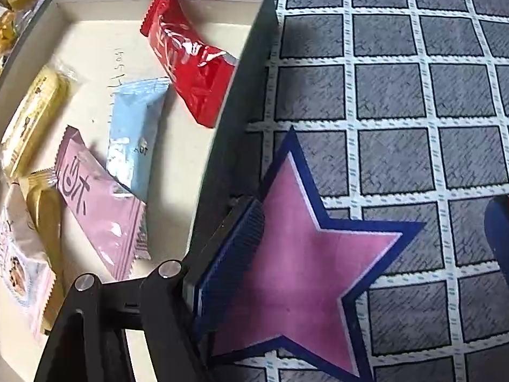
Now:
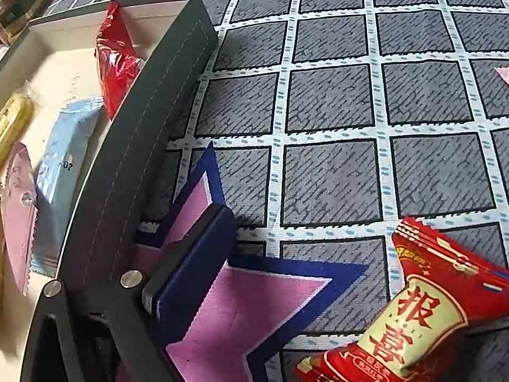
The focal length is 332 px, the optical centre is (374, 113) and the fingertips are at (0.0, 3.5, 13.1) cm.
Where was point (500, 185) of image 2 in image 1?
out of view
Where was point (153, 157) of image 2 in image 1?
[239, 140]
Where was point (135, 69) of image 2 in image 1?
[220, 62]
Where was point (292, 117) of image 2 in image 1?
[361, 106]
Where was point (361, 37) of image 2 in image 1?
[409, 37]
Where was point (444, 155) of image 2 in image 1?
[476, 142]
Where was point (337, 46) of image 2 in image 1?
[390, 44]
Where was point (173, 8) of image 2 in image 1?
out of view
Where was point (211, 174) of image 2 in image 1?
[296, 154]
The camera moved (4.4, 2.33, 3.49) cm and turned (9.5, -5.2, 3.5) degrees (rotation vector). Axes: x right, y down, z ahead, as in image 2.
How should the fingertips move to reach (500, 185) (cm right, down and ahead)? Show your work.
Same point in image 1: out of view, so can't triangulate
Depth ≈ 11.9 cm
Right of the camera ≈ 4.8 cm
Down from the camera ≈ 2.7 cm
From the fingertips = (right, down, depth) − fingertips = (4.8, 2.7, 11.9) − (0.0, 3.5, 13.1) = (4.8, -0.8, -1.2) cm
Between the fingers? maybe
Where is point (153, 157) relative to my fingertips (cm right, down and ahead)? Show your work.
Same point in image 1: (239, 140)
Lens distortion: too large to triangulate
Depth ≈ 11.8 cm
Right of the camera ≈ -9.4 cm
Down from the camera ≈ 1.9 cm
From the fingertips = (right, down, depth) − fingertips = (-9.4, 1.9, 11.8) − (0.0, 3.5, 13.1) = (-9.4, -1.6, -1.3) cm
Between the fingers? no
